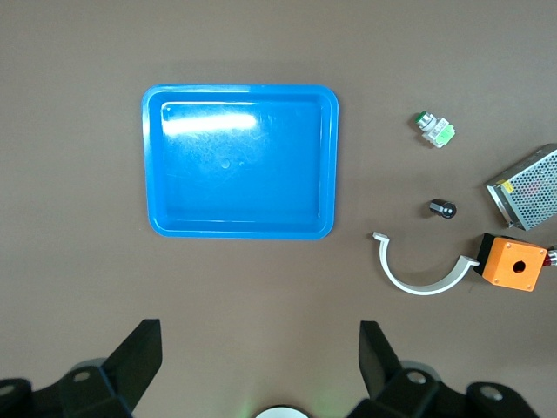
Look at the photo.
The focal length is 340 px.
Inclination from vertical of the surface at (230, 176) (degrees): 90 degrees
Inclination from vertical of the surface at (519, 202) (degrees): 83 degrees
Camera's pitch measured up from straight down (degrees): 11 degrees
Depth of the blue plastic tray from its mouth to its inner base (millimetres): 29 millimeters
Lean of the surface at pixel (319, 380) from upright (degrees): 90 degrees
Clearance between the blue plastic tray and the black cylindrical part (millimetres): 167 millimeters
